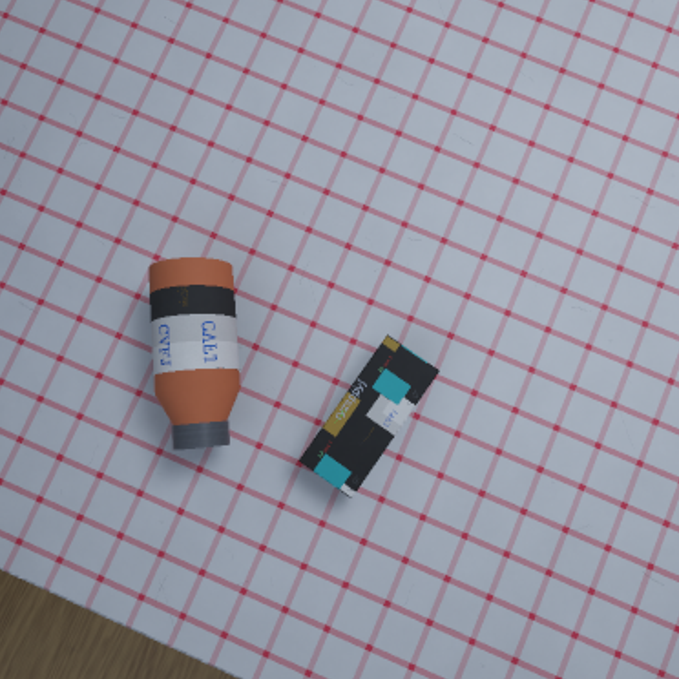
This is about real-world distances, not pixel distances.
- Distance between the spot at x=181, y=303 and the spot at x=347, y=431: 11.1 centimeters
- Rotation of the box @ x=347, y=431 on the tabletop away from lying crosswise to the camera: 55 degrees
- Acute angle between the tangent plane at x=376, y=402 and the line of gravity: 90 degrees
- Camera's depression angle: 81 degrees
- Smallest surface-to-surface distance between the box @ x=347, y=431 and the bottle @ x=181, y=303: 3.8 centimeters
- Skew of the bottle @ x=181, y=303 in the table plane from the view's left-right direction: 85 degrees
